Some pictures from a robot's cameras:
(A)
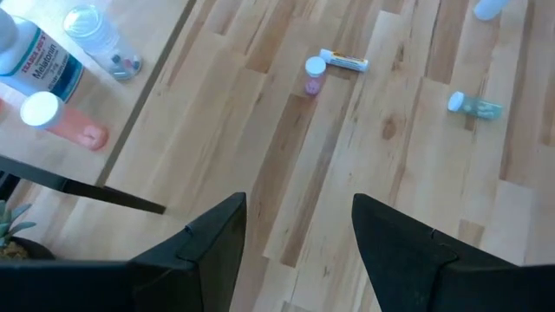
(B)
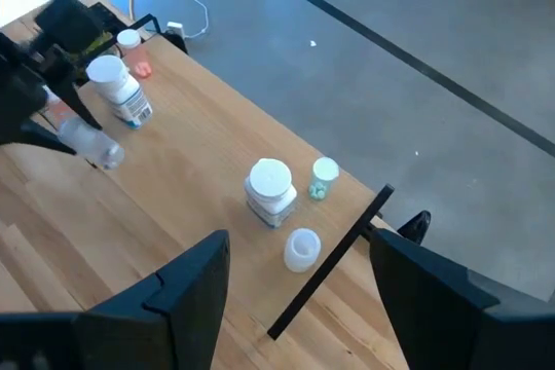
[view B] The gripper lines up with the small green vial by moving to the right.
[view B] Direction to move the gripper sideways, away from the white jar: right.
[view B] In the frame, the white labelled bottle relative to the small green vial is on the left.
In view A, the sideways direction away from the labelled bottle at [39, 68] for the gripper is right.
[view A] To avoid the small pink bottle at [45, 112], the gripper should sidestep right.
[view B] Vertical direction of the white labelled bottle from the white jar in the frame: up
